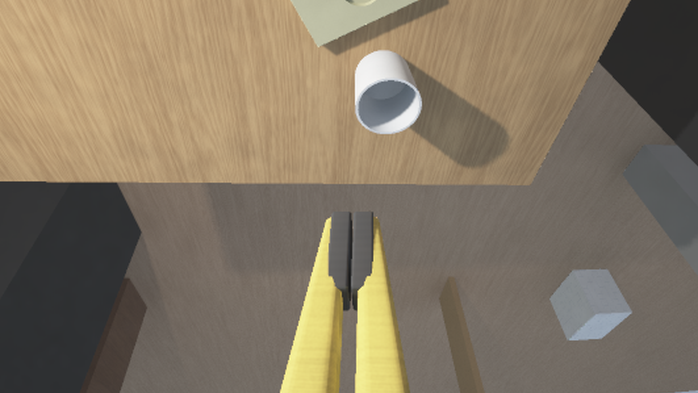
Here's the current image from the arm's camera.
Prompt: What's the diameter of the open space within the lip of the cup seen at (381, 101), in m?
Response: 0.049

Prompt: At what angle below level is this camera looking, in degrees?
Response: 43

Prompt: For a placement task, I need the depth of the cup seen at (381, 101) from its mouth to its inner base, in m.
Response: 0.046

